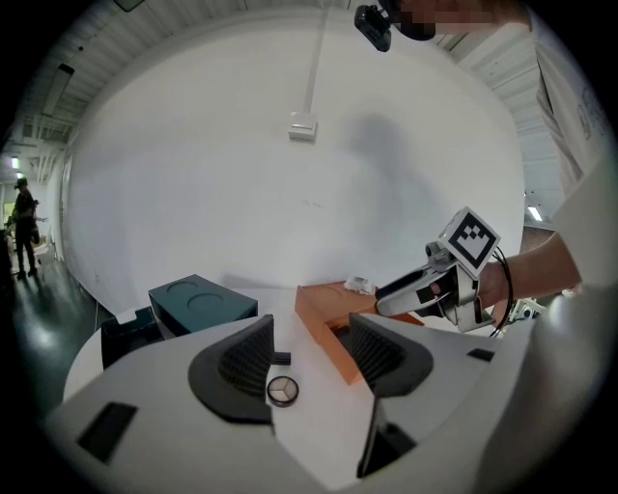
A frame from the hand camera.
| the spot at 298,352 camera distance | 26.0 centimeters |
| straight-line distance the spot at 237,340 to the spot at 315,179 | 49.4 centimeters |
| lens-to-spot at 235,140 distance | 43.0 centimeters |
| Euclidean the spot at 298,352–the spot at 226,329 | 26.6 centimeters |
| d(the spot at 376,183, the spot at 235,140) | 53.8 centimeters |
